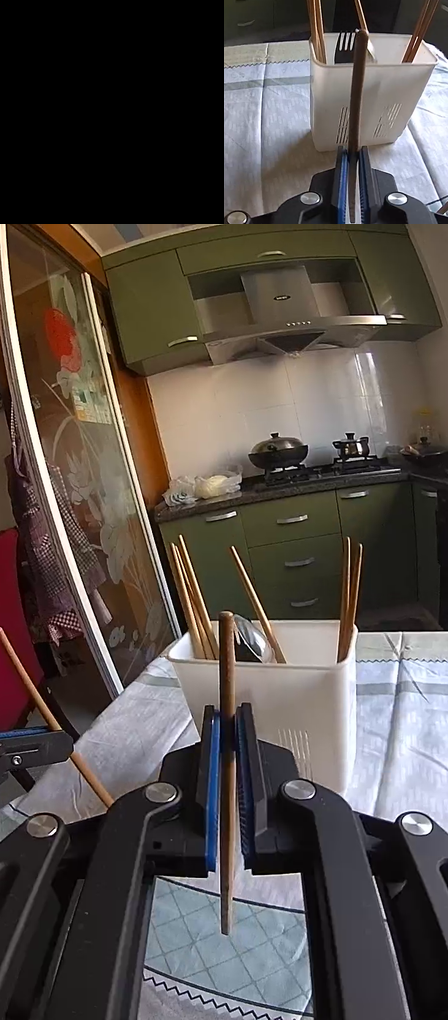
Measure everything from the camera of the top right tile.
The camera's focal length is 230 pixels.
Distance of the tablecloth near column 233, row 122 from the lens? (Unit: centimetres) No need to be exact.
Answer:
Roughly 35 cm.
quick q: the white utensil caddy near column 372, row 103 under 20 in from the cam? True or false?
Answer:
True.
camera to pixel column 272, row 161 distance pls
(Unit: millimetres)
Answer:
315 mm or so.
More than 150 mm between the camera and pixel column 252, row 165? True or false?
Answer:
True.
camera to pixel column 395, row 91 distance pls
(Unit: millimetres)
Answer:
I'd estimate 261 mm.
